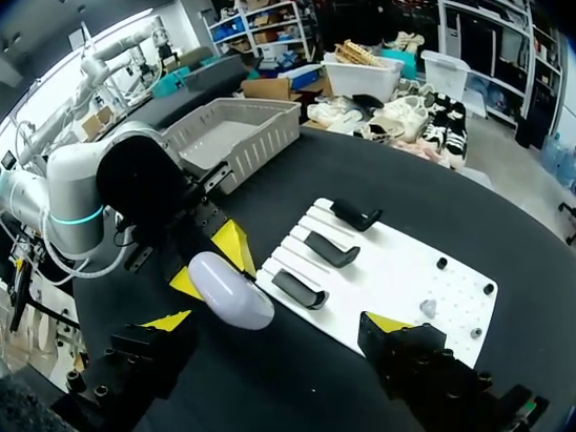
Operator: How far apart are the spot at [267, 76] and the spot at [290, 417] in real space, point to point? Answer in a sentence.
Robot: The Euclidean distance from the spot at [267, 76] to the spot at [290, 417] measures 360.4 centimetres.
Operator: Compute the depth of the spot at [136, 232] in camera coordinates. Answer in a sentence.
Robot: From the viewpoint of this photo, the spot at [136, 232] is 16.7 centimetres away.
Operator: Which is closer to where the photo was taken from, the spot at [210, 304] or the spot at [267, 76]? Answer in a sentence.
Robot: Between the spot at [210, 304] and the spot at [267, 76], the lens is nearest to the spot at [210, 304].
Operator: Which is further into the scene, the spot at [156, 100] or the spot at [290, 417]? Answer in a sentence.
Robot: Of the spot at [156, 100] and the spot at [290, 417], the one sitting further away is the spot at [156, 100].
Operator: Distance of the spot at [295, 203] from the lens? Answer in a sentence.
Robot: From the lens, the spot at [295, 203] is about 35.1 centimetres away.
